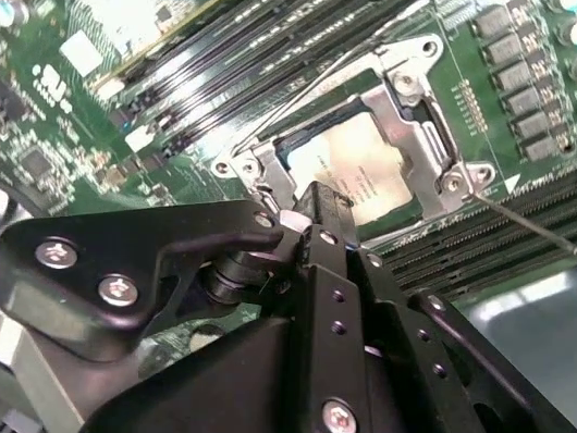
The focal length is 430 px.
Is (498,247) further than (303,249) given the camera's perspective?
Yes

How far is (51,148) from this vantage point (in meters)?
0.194

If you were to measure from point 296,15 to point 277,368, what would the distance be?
5.06 inches

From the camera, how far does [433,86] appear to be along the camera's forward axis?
0.165 m

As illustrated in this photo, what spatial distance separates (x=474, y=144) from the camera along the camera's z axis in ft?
0.569

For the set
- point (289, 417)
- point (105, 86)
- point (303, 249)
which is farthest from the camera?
point (105, 86)

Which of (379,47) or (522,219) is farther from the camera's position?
(522,219)

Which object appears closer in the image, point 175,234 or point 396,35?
point 175,234

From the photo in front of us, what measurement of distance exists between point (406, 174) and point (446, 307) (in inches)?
2.69

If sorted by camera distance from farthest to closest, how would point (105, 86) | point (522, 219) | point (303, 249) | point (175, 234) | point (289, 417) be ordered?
point (522, 219), point (105, 86), point (303, 249), point (175, 234), point (289, 417)

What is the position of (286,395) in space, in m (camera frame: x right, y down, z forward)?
(0.000, 0.028, 0.067)

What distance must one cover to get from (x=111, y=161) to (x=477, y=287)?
17.9 centimetres

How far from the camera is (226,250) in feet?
0.345

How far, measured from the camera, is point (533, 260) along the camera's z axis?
193mm

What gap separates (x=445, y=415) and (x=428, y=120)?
4.86 inches

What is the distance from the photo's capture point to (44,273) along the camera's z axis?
64mm

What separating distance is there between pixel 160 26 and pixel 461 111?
0.393 ft

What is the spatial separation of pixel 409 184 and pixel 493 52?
0.179 ft

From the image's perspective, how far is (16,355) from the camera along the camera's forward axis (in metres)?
0.068

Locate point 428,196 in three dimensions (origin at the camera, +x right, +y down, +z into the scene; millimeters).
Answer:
(57, -8, 174)

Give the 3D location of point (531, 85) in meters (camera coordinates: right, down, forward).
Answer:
(0.088, -0.048, 0.156)

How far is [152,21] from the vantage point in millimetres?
164

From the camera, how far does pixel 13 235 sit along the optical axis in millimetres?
68
